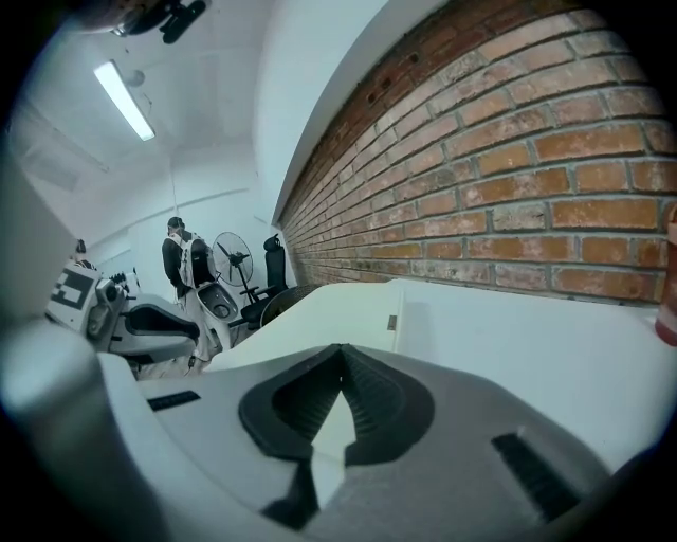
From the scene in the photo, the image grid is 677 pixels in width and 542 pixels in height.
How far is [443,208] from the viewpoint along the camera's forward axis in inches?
13.36

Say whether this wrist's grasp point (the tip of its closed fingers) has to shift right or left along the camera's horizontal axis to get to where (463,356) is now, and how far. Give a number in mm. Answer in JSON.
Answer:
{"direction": "right", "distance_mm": 192}

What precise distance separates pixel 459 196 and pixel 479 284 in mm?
212

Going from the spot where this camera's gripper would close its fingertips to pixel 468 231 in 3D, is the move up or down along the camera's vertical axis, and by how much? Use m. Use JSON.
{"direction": "up", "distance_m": 0.133}

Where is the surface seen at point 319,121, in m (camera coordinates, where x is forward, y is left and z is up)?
(0.514, 0.082, 0.593)

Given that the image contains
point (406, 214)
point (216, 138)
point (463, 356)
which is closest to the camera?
point (463, 356)

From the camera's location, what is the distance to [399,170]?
0.413 meters

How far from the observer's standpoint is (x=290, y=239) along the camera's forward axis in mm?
2026

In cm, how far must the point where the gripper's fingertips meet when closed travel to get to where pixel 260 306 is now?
172.6

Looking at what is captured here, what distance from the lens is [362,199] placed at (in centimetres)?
60.1

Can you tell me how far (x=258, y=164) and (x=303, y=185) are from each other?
1505mm

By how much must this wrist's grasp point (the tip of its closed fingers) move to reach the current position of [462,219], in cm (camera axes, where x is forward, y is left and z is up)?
(20.0, -29.2, 16.1)

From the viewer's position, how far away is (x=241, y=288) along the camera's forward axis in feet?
7.249

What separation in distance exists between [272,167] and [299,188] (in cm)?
37.6

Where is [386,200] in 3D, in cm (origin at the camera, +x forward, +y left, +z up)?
(49.5, -15.5, 21.8)

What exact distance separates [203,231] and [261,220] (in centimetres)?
95.5

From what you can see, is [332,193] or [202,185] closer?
[332,193]

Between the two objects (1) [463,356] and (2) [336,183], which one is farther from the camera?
(2) [336,183]

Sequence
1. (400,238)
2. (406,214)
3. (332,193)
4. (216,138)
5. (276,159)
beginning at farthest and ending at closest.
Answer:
1. (216,138)
2. (276,159)
3. (332,193)
4. (400,238)
5. (406,214)

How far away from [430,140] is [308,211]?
983 mm

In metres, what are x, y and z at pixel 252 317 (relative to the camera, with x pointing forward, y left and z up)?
(1.441, 0.883, -0.513)

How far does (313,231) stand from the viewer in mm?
1177

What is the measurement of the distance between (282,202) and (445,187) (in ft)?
5.036

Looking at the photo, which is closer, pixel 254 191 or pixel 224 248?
pixel 224 248

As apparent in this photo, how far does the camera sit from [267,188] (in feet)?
5.649

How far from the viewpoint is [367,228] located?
2.058 feet

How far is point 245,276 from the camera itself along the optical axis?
6.890ft
